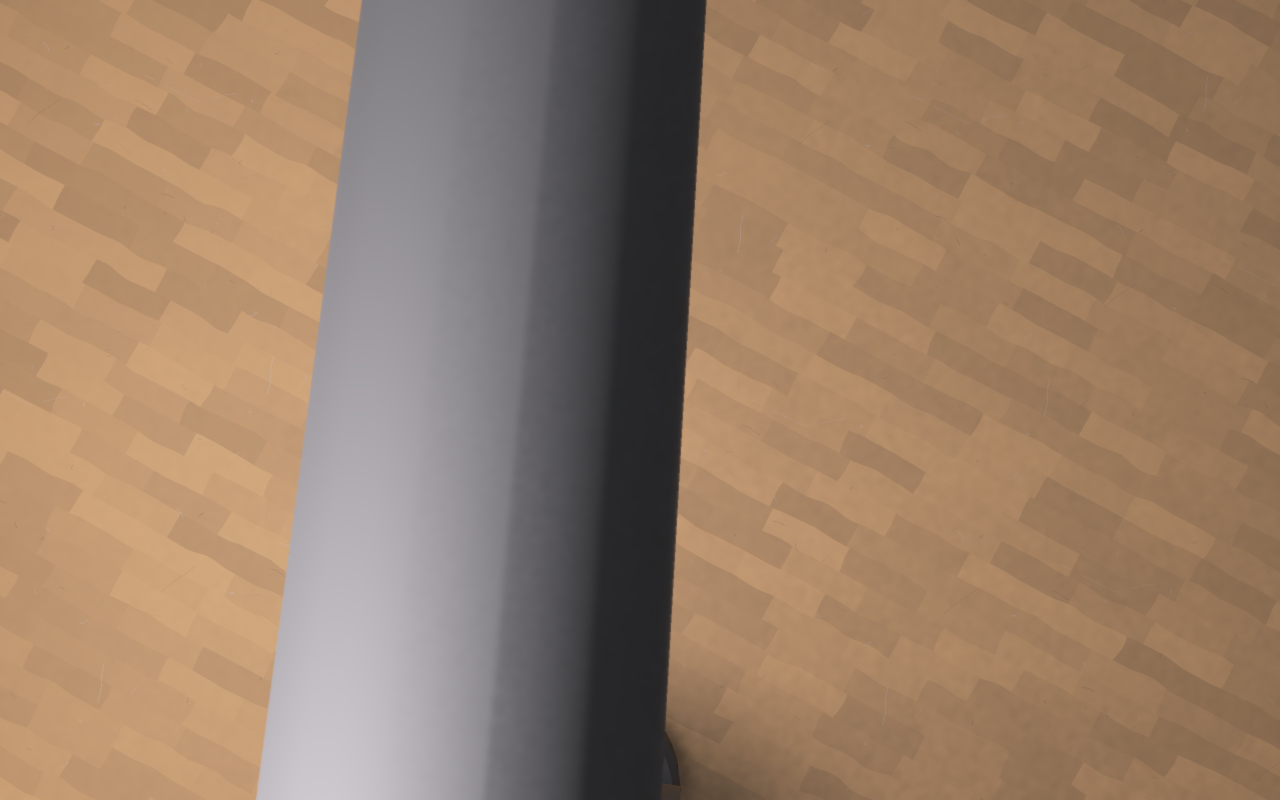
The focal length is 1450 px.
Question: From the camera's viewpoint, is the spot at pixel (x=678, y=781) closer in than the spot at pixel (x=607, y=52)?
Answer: No.

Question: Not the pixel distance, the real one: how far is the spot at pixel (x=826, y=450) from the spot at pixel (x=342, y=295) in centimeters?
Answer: 56.8

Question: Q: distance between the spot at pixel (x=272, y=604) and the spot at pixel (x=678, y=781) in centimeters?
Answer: 22.9

